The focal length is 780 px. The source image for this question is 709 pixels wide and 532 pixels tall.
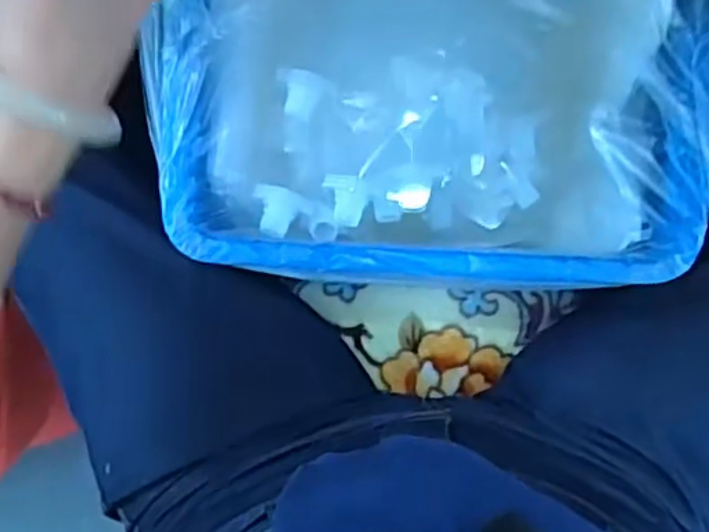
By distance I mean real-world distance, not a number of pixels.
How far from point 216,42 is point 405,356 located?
10.28 inches

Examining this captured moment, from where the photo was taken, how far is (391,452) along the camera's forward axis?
0.420 m

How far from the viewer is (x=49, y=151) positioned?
30.3 centimetres

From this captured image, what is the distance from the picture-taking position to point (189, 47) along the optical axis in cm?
51.4

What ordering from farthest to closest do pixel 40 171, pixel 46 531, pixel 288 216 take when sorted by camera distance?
pixel 46 531, pixel 288 216, pixel 40 171

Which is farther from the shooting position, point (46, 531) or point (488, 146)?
point (46, 531)

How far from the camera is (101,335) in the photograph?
1.755 feet

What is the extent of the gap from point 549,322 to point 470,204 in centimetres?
11.0

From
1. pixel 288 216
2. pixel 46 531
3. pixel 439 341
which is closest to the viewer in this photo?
pixel 288 216

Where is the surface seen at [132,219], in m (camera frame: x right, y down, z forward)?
(-0.150, -0.031, 0.534)

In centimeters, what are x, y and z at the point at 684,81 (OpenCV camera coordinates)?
(21.6, -12.1, 51.1)

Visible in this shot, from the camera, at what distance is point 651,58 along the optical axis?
53.0 cm

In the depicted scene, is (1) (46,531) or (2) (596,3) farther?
(1) (46,531)

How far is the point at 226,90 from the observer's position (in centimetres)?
53.3

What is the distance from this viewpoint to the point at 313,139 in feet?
1.746

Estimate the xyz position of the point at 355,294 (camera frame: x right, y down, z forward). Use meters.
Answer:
(0.001, 0.022, 0.607)

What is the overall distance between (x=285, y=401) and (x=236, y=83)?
0.223 m

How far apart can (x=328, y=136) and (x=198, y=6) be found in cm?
11.8

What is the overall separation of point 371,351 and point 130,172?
0.713 ft

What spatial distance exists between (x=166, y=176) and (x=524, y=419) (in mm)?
285

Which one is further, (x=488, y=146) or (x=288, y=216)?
(x=488, y=146)

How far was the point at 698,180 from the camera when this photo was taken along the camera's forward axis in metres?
0.507

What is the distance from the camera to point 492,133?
0.589 meters
